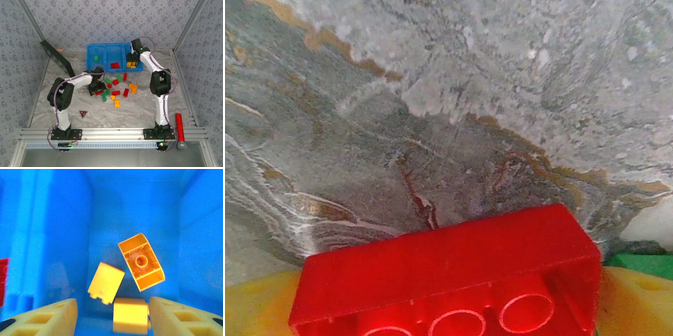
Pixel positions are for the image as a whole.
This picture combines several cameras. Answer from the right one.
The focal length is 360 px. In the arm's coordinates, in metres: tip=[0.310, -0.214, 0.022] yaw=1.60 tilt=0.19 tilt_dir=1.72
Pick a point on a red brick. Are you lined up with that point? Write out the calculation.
Red brick: pixel (450, 286)
Going straight down, the gripper lands at: (450, 289)
Offset right in the image: about -0.004 m
Offset up in the image: about 0.016 m
Image right, in the arm's axes = (cos(yaw), sin(yaw)) = (cos(1.60), sin(1.60)) = (-0.029, 1.000)
Image up, in the arm's axes = (-sin(yaw), cos(yaw)) = (-1.000, -0.029)
Move = offset right * image right + offset up * image up = -0.004 * (-0.029, 1.000) + 0.016 * (-1.000, -0.029) = (-0.016, -0.004) m
Goal = tip + move = (0.310, -0.214) + (-0.016, -0.004) = (0.294, -0.218) m
Length of the move = sqrt((-0.016)^2 + (-0.004)^2) = 0.016 m
Lined up (within 0.02 m)? 0.016 < 0.02, so yes
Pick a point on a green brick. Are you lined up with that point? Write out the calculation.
Green brick: pixel (661, 268)
Going straight down, the gripper lands at: (450, 289)
Offset right in the image: about 0.058 m
Offset up in the image: about 0.000 m
Image right, in the arm's axes = (cos(yaw), sin(yaw)) = (cos(1.60), sin(1.60)) = (-0.029, 1.000)
Image up, in the arm's axes = (-sin(yaw), cos(yaw)) = (-1.000, -0.029)
Move = offset right * image right + offset up * image up = 0.058 * (-0.029, 1.000) + 0.000 * (-1.000, -0.029) = (-0.002, 0.058) m
Goal = tip + move = (0.310, -0.214) + (-0.002, 0.058) = (0.308, -0.156) m
Length of the move = sqrt((-0.002)^2 + 0.058^2) = 0.058 m
Lined up (within 0.02 m)? 0.058 >= 0.02, so no
